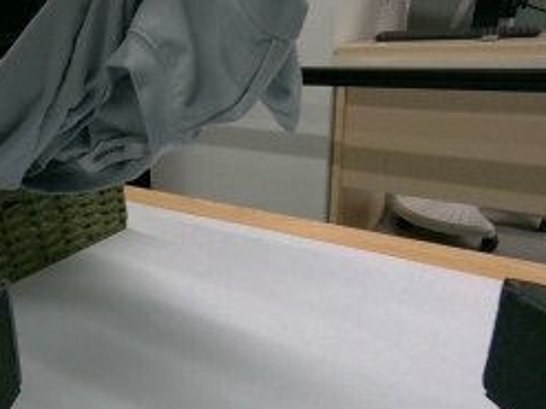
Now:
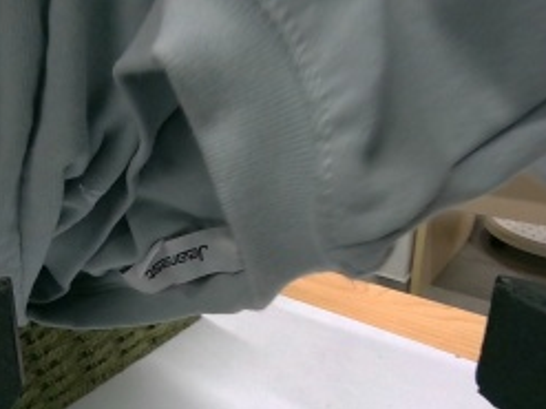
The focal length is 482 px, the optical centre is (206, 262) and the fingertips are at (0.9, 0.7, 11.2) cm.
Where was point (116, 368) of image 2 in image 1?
[63, 252]
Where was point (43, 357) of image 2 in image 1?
[10, 232]
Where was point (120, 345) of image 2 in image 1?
[66, 236]
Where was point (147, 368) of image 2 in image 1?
[88, 255]
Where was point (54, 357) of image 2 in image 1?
[18, 234]
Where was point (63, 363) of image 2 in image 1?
[24, 240]
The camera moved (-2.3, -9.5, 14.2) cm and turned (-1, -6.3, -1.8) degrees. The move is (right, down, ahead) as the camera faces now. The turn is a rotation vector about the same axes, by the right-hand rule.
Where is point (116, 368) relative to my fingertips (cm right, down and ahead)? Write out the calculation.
In image 1: (63, 252)
Lens distortion: small
With the camera's turn undone = (63, 252) rotated by (1, 6.3, 1.8) degrees = (119, 240)
Parallax in y = 240 - 368 = -128 px
Pixels from centre = 240 - 262 = -22 px
Depth = (focal length * move down - pixels from centre * move ahead) / parallax = (482 * (-9.5) - (-22) * 14.2) / (-128) = (-4579 - (-312.4)) / (-128) = -4266.6 / (-128) = 33.3 cm
Right of the camera = (x - centre x) * depth / focal length = (116 - 206) * 33.3 / 482 = -6.2 cm
Down from the camera = (y - centre y) * depth / focal length = (368 - 262) * 33.3 / 482 = 7.3 cm
Offset = (right, down, depth) - fingertips = (-6.2, 7.3, 33.3) - (0.9, 0.7, 11.2) = (-7.1, 6.6, 22.1) cm
Between the fingers? no
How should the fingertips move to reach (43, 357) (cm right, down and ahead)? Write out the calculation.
In image 1: (10, 232)
Lens distortion: small
With the camera's turn undone = (10, 232) rotated by (1, 6.3, 1.8) degrees = (70, 220)
Parallax in y = 220 - 357 = -137 px
Pixels from centre = 220 - 262 = -42 px
Depth = (focal length * move down - pixels from centre * move ahead) / parallax = (482 * (-9.5) - (-42) * 14.2) / (-137) = (-4579 - (-596.4)) / (-137) = -3982.6 / (-137) = 29.1 cm
Right of the camera = (x - centre x) * depth / focal length = (43 - 206) * 29.1 / 482 = -9.8 cm
Down from the camera = (y - centre y) * depth / focal length = (357 - 262) * 29.1 / 482 = 5.7 cm
Offset = (right, down, depth) - fingertips = (-9.8, 5.7, 29.1) - (0.9, 0.7, 11.2) = (-10.7, 5.0, 17.9) cm
Between the fingers? no
